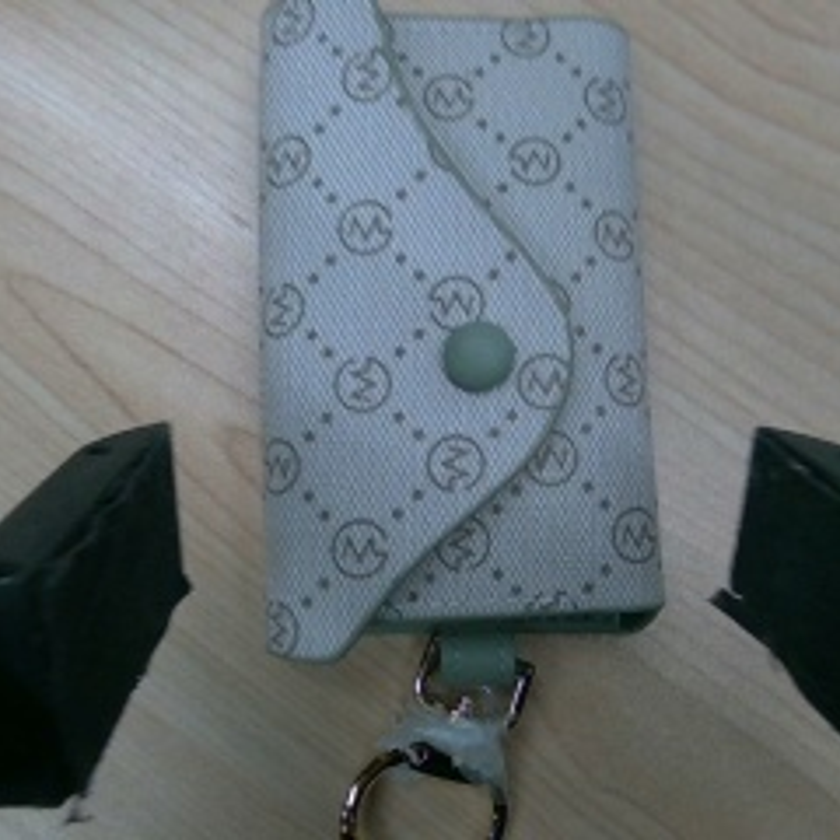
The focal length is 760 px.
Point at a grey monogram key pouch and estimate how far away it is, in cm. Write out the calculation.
Position in the image: (460, 463)
Opposite edges: (265, 331), (639, 324)
Apparent size = √((639 − 265)² + (331 − 324)²) = 374 px
Real size ≈ 5.9 cm
Distance = focal length × real size / apparent size = 760 × 5.9 / 374 = 12.0 cm
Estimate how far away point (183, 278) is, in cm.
14.0
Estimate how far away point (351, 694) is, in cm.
13.4
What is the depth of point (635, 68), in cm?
14.7
